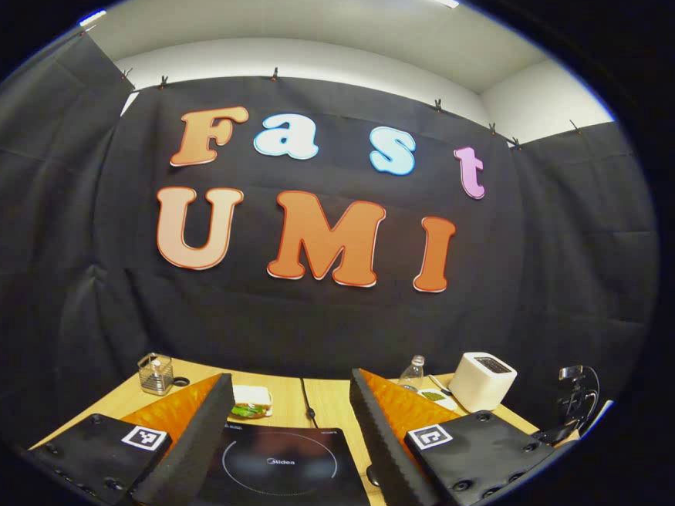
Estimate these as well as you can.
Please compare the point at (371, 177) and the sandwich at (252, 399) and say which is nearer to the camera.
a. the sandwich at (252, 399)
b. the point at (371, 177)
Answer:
a. the sandwich at (252, 399)
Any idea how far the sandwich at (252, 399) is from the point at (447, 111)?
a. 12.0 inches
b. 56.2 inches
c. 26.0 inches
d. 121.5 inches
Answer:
b. 56.2 inches
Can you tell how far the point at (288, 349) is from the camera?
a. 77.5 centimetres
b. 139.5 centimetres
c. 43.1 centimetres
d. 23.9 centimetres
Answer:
a. 77.5 centimetres
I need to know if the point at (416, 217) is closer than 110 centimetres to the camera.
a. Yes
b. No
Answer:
a. Yes
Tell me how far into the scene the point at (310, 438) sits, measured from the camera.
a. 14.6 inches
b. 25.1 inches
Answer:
a. 14.6 inches
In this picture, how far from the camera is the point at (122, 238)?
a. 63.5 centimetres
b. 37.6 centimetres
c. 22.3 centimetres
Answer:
a. 63.5 centimetres
